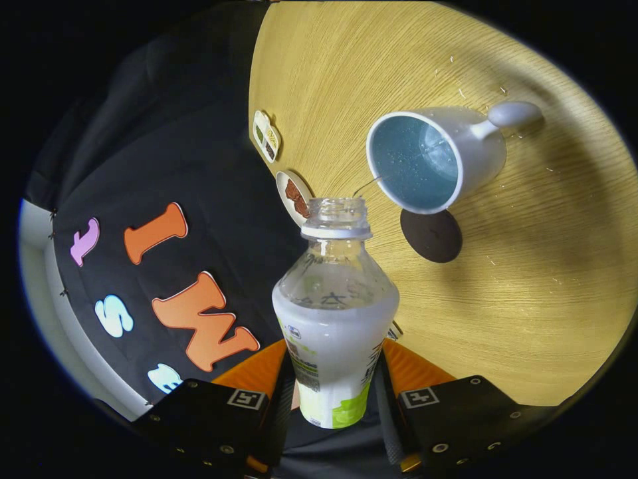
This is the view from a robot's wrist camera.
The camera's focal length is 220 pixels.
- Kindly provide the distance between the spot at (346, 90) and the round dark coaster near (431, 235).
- around 24.2 centimeters
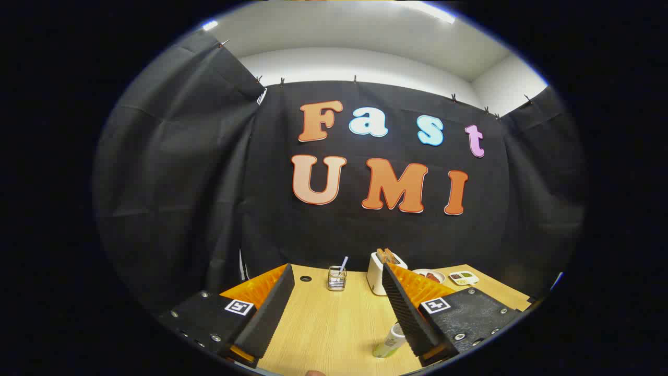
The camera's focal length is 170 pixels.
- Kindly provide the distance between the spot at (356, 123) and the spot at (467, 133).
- around 77.6 centimeters
